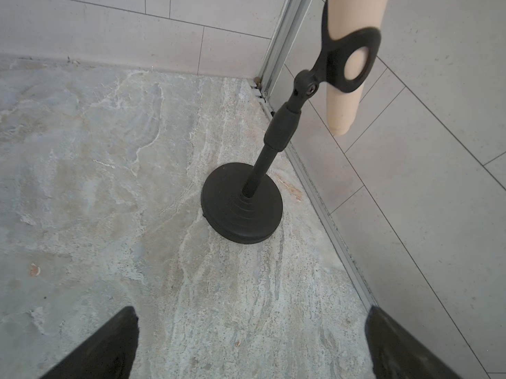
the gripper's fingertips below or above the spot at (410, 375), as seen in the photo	above
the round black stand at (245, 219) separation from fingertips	0.21 m
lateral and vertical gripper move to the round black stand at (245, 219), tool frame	left: 0.01 m / down: 0.09 m
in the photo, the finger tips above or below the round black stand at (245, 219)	below
